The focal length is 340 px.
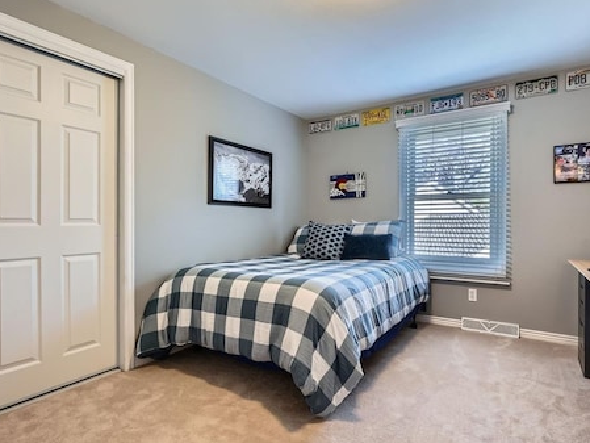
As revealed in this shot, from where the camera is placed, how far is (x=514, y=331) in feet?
9.54

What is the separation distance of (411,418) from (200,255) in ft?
6.53

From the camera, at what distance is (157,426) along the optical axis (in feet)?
5.66

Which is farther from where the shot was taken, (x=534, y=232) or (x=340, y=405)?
(x=534, y=232)

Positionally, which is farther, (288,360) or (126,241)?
(126,241)

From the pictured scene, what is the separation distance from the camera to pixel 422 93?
3330 millimetres

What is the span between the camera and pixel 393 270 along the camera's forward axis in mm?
2681

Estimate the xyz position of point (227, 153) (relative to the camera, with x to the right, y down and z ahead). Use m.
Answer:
(-0.61, -0.63, 3.19)

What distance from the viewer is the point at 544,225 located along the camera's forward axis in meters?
2.82

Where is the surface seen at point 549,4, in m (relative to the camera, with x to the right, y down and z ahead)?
(1.50, -1.27, 1.93)

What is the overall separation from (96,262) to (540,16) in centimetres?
326

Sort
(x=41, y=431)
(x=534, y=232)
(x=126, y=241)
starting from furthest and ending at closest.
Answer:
(x=534, y=232), (x=126, y=241), (x=41, y=431)

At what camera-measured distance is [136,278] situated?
2488mm

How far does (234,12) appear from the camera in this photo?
2.13m

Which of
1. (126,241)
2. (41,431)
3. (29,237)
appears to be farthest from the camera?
(126,241)

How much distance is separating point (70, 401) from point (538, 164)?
12.5 ft

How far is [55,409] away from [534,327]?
3503 millimetres

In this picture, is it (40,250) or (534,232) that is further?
(534,232)

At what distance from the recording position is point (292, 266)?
2.71 meters

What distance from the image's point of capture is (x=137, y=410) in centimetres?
188

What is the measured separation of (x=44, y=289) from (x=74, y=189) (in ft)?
2.05

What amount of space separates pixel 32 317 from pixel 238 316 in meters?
1.18

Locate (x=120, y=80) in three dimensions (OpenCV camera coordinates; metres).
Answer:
(-1.22, -0.99, 2.46)
